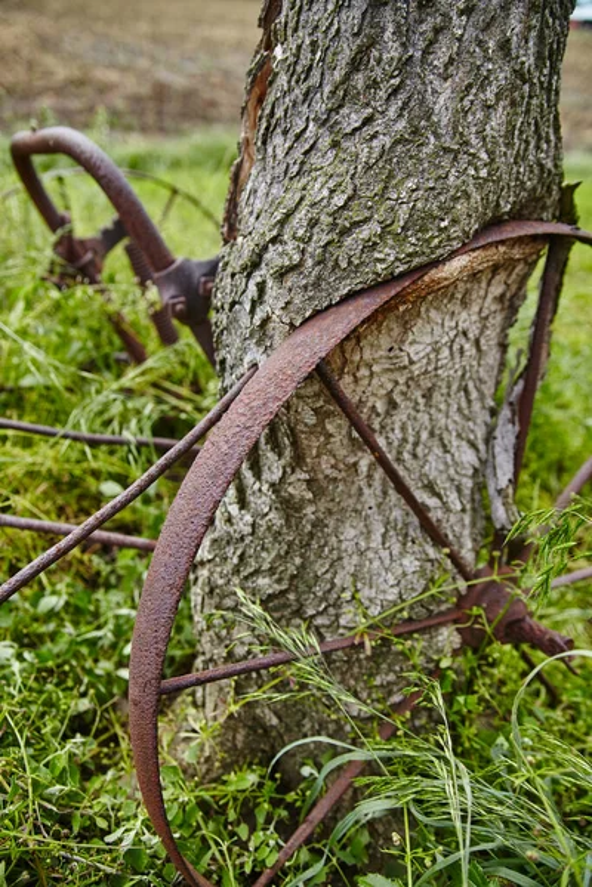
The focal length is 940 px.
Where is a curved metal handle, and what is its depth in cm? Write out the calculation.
Pixel: (101, 178)
Edges: (17, 133), (173, 256)
Apparent size = √((173 - 17)² + (256 - 133)²) = 199 px
Physical size ≈ 42.0 cm
Depth = focal length × physical size / apparent size = 940 × 42.0 / 199 = 198.4 cm
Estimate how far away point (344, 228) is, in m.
1.506
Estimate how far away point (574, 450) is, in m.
2.607
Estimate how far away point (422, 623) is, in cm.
172.2
